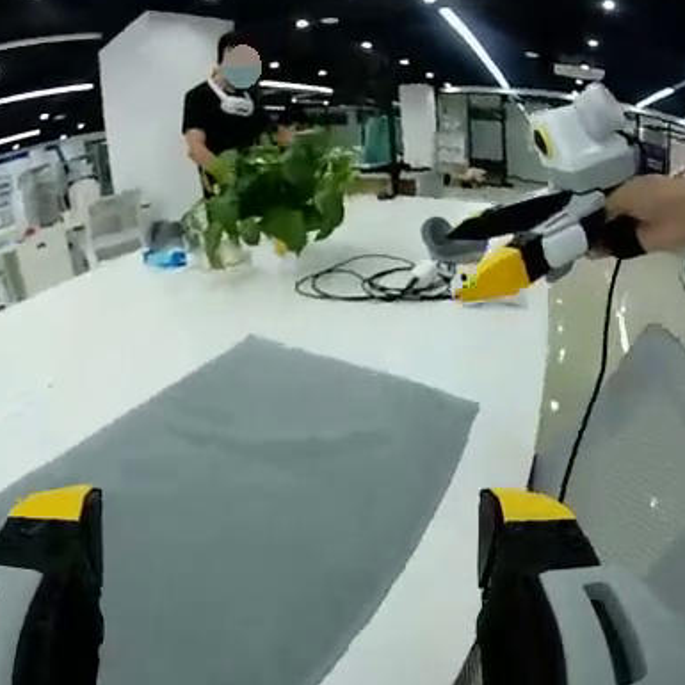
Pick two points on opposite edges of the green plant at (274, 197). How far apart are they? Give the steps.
Real span ≈ 30.8 cm
Edges: (204, 210), (351, 183)
Span in the image = √((351 - 204)² + (210 - 183)²) = 149 px
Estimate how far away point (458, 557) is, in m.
0.226
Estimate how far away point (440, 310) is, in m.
0.599
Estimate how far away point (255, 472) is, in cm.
32.9
